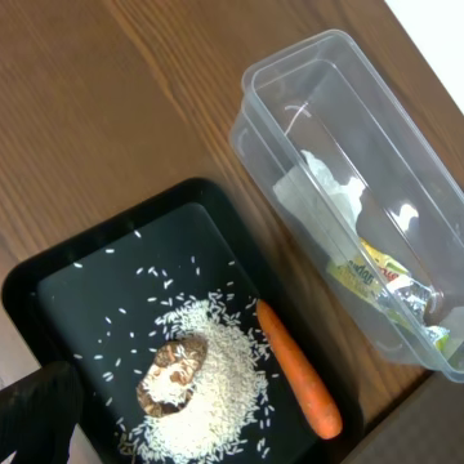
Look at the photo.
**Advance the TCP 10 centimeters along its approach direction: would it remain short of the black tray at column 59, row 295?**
yes

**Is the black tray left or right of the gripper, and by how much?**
left 18 centimeters

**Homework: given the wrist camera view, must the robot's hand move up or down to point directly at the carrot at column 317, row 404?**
down

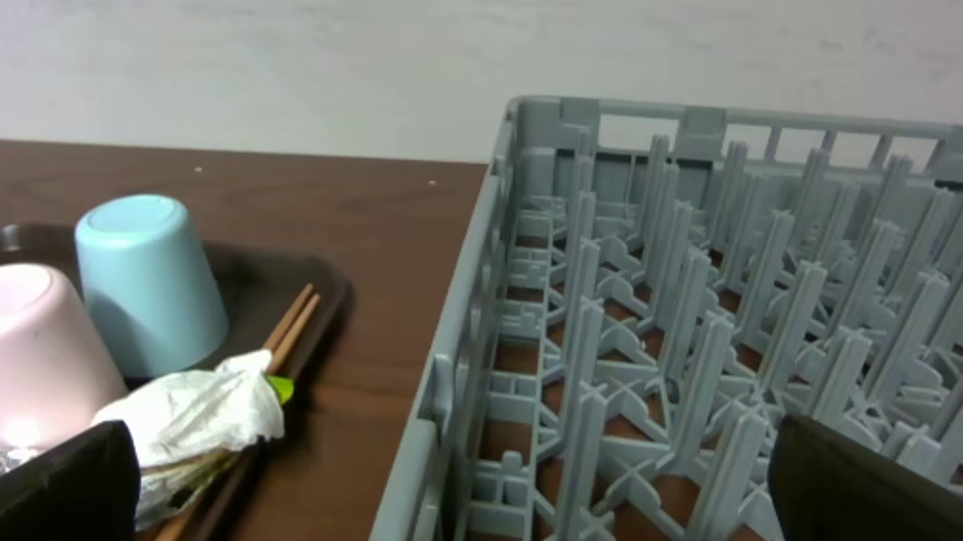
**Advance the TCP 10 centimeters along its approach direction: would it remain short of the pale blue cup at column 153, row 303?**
yes

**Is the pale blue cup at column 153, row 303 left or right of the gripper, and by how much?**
left 16 centimeters

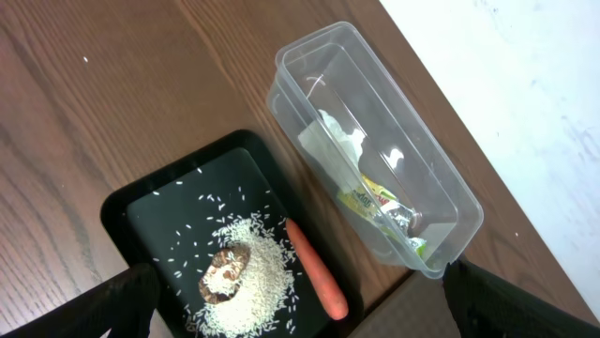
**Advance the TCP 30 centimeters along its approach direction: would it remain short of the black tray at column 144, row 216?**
no

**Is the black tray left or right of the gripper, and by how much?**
left 18 centimeters

